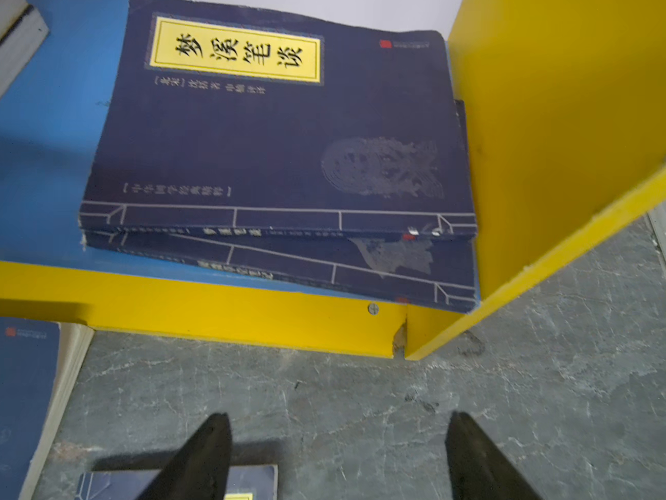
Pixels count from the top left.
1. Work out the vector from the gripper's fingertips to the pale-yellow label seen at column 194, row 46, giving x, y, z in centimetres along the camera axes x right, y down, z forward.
(-7.9, -14.9, 9.6)
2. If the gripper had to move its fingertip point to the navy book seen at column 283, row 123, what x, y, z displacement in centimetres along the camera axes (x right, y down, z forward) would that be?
(-2.8, -10.6, 8.4)
